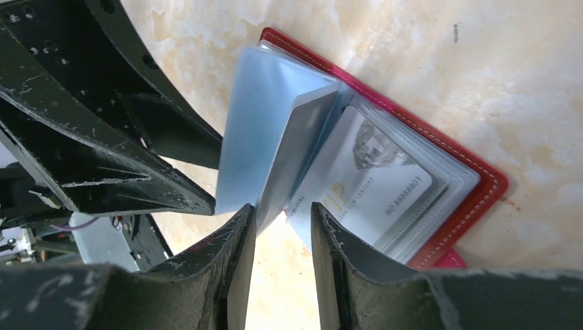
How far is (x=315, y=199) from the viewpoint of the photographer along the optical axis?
6.84 inches

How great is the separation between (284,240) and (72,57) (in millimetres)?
171

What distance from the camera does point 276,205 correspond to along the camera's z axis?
0.171 metres

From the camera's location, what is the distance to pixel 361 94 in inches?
6.11

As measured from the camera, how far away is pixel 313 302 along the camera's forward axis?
21.4 cm

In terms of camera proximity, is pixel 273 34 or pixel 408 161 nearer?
pixel 408 161

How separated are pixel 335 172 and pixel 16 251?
10.956 feet

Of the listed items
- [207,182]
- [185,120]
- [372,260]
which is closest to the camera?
[372,260]

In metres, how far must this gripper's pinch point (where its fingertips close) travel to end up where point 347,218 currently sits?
0.036

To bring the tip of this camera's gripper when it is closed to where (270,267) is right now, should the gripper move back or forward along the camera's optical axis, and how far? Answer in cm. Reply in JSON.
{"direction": "forward", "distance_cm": 9.3}

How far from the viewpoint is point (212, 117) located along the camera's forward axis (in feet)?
0.853

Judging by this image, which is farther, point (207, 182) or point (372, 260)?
point (207, 182)

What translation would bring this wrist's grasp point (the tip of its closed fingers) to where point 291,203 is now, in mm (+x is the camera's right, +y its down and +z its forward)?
(4, 3, 40)

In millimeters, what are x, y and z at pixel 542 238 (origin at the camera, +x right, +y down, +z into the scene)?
(97, 28, 114)

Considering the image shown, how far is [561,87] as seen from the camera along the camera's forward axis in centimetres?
10.3

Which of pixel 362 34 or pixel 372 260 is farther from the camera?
pixel 362 34

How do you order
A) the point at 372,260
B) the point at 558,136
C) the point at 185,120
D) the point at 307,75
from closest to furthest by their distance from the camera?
the point at 372,260, the point at 558,136, the point at 307,75, the point at 185,120

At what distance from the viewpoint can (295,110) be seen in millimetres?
123

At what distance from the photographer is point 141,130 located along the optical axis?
0.191m

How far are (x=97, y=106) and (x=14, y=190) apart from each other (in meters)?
0.325

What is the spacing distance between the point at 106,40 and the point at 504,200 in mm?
204

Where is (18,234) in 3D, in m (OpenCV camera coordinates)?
(-2.307, 0.566, 2.485)

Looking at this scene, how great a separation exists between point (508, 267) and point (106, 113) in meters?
0.218

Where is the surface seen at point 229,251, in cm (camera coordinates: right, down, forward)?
(-1.8, 2.5, 8.7)

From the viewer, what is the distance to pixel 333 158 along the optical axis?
16.0 cm

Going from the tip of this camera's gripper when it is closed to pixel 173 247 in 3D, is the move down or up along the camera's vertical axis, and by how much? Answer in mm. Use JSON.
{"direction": "down", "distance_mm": 83}

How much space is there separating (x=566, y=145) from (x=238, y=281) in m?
0.122
